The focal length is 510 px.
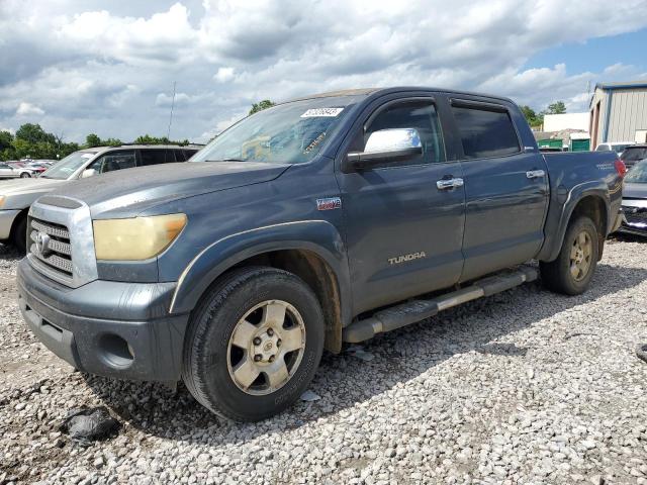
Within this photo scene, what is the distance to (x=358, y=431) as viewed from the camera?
2713 mm

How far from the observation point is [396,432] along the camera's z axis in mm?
2699

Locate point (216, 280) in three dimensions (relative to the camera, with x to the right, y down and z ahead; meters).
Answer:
(-0.54, 0.19, 2.61)

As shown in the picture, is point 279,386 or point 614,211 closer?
point 279,386

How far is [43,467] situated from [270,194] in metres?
1.74

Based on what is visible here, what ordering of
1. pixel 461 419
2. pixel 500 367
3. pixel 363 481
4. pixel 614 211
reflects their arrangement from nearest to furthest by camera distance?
1. pixel 363 481
2. pixel 461 419
3. pixel 500 367
4. pixel 614 211

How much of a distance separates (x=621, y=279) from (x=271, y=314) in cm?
483

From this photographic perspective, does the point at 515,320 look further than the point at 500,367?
Yes

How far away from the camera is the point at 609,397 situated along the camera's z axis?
3.04 m

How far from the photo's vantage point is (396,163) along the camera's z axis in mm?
3391

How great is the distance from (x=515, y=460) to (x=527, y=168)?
266 centimetres

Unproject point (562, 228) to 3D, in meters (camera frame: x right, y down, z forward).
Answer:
(2.20, -0.13, 4.70)

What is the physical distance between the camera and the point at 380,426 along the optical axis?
9.05 feet

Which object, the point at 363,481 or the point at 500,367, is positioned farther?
the point at 500,367

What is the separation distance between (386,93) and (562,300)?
2886mm

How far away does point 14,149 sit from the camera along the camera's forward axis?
6519cm

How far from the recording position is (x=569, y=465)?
240 centimetres

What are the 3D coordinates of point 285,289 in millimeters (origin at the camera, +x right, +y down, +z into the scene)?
(-204, 252, 2742)

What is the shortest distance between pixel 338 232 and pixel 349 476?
1.30 m

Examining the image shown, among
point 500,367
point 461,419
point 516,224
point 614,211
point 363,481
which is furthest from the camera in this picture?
point 614,211

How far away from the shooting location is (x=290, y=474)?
2.40m

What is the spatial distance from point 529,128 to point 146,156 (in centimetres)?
662

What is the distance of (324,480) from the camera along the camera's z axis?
235cm
